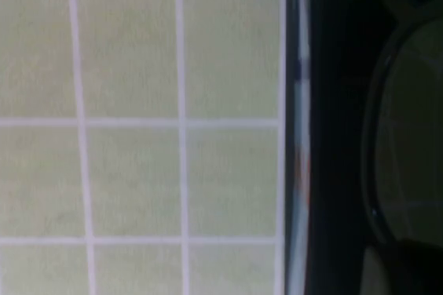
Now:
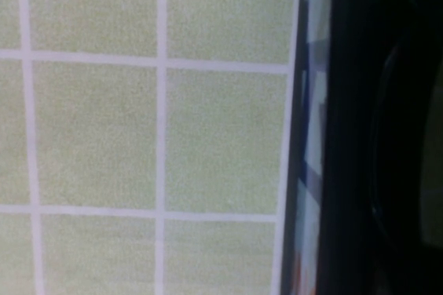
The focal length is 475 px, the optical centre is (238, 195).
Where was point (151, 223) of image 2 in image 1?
[176, 131]
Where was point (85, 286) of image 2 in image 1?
[122, 189]
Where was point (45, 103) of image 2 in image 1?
[87, 31]
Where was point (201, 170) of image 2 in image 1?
[215, 83]
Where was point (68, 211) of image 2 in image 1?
[107, 123]
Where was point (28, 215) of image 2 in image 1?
[75, 126]
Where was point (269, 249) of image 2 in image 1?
[275, 150]
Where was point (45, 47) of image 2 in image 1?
out of view
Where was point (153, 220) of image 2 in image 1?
[177, 128]
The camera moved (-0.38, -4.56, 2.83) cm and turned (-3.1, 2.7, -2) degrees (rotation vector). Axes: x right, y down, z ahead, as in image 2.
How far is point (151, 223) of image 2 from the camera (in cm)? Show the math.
In image 1: (176, 131)
Lens distortion: small
Without the rotation = (176, 131) rotated by (3.1, -2.7, 2) degrees = (155, 101)
Shift in y = 101 − 223 = -122 px
Pixels from centre = 101 − 195 = -94 px
Depth = (focal length × move down − pixels from centre × move ahead) / shift = (475 × (-4.56) − (-94) × 2.83) / (-122) = (-2166 − (-266.02)) / (-122) = -1899.98 / (-122) = 15.6 cm
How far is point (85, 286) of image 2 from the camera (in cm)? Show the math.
In image 1: (122, 189)
Lens distortion: small
Without the rotation = (122, 189) rotated by (3.1, -2.7, 2) degrees = (98, 159)
Shift in y = 159 − 286 = -127 px
Pixels from centre = 159 − 195 = -36 px
Depth = (focal length × move down − pixels from centre × move ahead) / shift = (475 × (-4.56) − (-36) × 2.83) / (-127) = (-2166 − (-101.88)) / (-127) = -2064.12 / (-127) = 16.3 cm
